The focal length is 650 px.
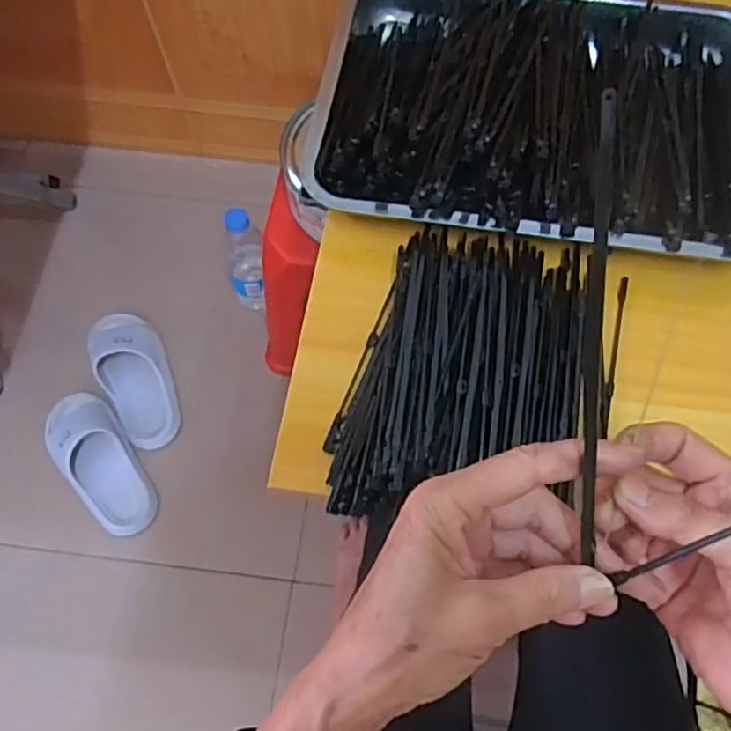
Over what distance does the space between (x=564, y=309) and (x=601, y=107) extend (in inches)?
6.43

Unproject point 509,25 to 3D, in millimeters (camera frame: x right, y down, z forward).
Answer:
(115, -271, 520)

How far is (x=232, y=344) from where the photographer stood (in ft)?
3.448

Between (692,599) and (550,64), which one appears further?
(550,64)

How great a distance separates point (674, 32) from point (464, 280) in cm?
29.2

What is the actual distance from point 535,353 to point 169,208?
0.927 meters

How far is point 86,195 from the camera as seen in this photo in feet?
3.795

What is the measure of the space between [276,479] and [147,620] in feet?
1.927

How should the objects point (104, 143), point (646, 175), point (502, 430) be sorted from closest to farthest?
1. point (502, 430)
2. point (646, 175)
3. point (104, 143)

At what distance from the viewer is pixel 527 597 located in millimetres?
237

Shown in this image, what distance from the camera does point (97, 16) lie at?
940mm

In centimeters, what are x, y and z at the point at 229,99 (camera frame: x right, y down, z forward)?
(-21.0, -41.2, 102.6)

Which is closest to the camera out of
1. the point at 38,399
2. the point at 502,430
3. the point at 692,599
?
the point at 692,599

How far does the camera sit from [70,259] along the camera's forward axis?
3.682 feet

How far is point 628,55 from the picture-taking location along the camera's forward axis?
51.5cm

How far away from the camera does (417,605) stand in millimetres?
231

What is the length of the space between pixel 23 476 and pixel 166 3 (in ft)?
2.327

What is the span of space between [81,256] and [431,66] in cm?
82.7

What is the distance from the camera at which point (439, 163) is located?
457 mm

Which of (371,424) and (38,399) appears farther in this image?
(38,399)

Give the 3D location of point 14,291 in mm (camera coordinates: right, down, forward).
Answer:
(-581, -123, 1103)

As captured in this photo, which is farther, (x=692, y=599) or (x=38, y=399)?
(x=38, y=399)

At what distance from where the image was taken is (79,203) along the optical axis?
1.150 meters
